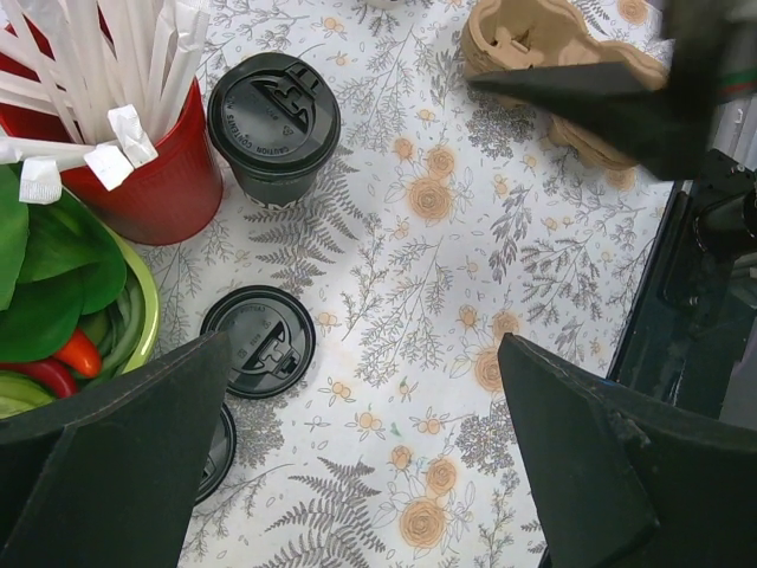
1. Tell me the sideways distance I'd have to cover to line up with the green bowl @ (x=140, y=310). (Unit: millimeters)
Left 156 millimeters.
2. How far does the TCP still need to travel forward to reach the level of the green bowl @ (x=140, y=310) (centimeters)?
10.7 centimeters.
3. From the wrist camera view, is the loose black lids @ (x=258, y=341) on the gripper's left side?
Yes.
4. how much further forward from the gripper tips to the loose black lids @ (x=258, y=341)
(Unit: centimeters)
13.1 centimeters.
